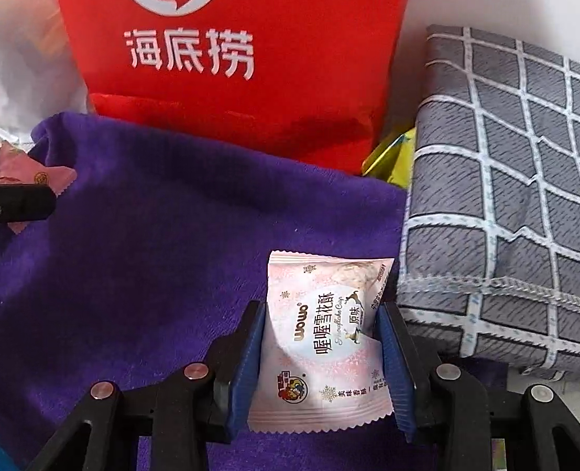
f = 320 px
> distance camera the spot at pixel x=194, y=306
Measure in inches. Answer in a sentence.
From the lens, the spot at pixel x=194, y=306 is about 6.3 inches away.
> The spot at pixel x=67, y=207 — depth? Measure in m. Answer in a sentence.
Along the camera's viewing axis, the spot at pixel x=67, y=207 is 0.198 metres out.
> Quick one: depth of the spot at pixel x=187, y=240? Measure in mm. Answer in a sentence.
From the viewpoint of this photo, the spot at pixel x=187, y=240 is 183 millimetres away.
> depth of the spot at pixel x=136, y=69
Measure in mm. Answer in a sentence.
Seen from the camera, the spot at pixel x=136, y=69 lies at a depth of 174 millimetres.
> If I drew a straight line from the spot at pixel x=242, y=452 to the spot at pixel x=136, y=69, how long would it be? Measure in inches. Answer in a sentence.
As the crow flies, the spot at pixel x=242, y=452 to the spot at pixel x=136, y=69 is 8.8 inches.
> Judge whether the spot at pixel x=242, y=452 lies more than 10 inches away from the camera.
No
